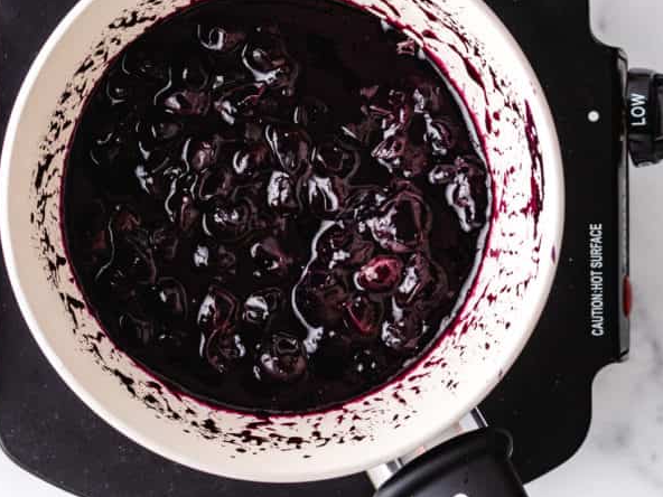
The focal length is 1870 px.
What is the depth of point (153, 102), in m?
0.64
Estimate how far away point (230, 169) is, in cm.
63.7
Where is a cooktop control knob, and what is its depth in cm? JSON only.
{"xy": [653, 115], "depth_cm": 65.8}
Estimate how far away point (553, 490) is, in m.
0.75
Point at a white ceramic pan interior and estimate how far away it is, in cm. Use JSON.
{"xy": [498, 138], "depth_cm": 63.1}
